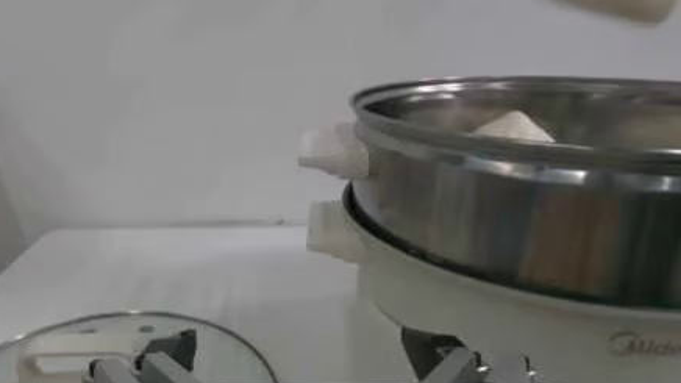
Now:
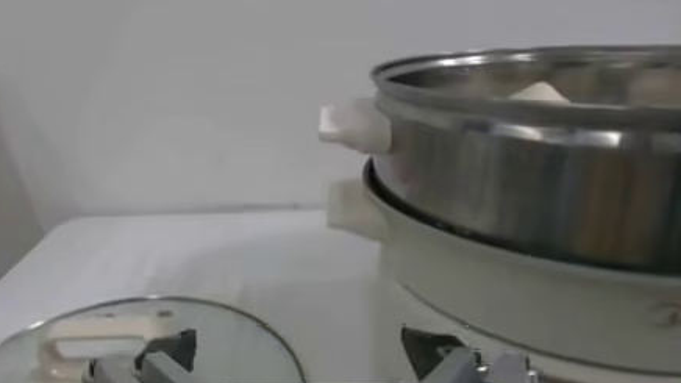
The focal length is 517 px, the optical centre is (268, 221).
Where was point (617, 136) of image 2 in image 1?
[582, 174]
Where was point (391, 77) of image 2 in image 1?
[370, 104]
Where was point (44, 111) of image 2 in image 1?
[31, 123]
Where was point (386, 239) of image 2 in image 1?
[363, 262]
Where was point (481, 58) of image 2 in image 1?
[459, 85]
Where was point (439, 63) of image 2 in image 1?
[418, 89]
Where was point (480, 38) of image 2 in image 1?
[458, 62]
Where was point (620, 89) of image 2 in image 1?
[591, 119]
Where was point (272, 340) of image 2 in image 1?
[252, 357]
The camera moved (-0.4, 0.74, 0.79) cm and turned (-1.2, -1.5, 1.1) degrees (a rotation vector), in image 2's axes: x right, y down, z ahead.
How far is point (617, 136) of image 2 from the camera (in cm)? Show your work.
In image 1: (582, 174)
Lens distortion: small
With the camera's turn undone = (582, 174) rotated by (1.2, 1.5, -1.1) degrees = (600, 156)
Shift in y = 156 - 136 = 20 px
Pixels from centre = 156 - 221 = -65 px
Depth = (focal length * move down - pixels from centre * move ahead) / shift = (517 * 0.74 - (-65) * 0.79) / 20 = (382.58 - (-51.35)) / 20 = 433.93 / 20 = 21.7 cm
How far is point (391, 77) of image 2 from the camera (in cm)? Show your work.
In image 1: (370, 104)
Lens distortion: small
With the camera's turn undone = (370, 104) rotated by (1.2, 1.5, -1.1) degrees = (382, 90)
Shift in y = 90 - 77 = 13 px
Pixels from centre = 90 - 221 = -131 px
Depth = (focal length * move down - pixels from centre * move ahead) / shift = (517 * 0.74 - (-131) * 0.79) / 13 = (382.58 - (-103.49)) / 13 = 486.07 / 13 = 37.4 cm
